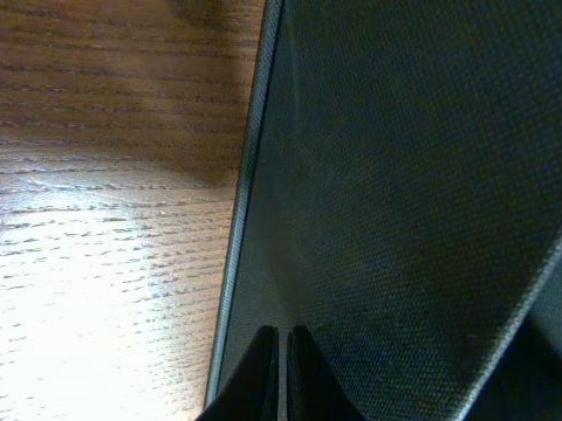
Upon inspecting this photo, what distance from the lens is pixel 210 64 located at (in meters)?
0.097

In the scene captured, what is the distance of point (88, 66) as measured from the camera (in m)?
0.083

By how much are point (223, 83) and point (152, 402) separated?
0.400 feet

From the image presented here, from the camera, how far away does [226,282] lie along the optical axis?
134mm

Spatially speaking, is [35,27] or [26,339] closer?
[35,27]

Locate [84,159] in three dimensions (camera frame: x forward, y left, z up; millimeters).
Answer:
(92, 48, 12)

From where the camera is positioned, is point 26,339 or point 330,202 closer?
point 330,202

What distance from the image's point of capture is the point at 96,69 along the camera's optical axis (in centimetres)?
8.4

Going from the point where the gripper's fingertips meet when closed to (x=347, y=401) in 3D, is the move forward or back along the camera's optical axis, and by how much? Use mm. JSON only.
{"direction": "back", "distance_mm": 36}

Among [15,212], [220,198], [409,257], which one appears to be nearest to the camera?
[409,257]

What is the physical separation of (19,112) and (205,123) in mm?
42

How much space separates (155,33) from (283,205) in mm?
51

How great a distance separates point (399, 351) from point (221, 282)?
79 mm

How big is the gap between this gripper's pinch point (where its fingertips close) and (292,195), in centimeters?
3.8

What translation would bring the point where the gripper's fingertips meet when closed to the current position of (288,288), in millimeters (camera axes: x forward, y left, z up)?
(5, -3, 13)

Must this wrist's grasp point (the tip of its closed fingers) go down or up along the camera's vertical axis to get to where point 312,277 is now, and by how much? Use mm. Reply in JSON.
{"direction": "up", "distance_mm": 18}

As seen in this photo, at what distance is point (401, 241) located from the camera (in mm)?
66

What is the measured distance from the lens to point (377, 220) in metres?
0.071

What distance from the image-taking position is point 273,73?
102 mm

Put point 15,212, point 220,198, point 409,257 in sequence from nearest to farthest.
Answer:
1. point 409,257
2. point 15,212
3. point 220,198

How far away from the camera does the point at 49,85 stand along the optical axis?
0.081 meters

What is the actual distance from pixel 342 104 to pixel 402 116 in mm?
16

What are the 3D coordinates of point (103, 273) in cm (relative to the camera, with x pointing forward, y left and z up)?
(10.9, 5.1, -1.8)

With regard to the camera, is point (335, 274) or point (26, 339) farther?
point (26, 339)

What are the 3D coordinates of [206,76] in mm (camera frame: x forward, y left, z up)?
(98, 19, 34)

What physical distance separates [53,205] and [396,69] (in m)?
0.084

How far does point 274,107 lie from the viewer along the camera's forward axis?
10.2 centimetres
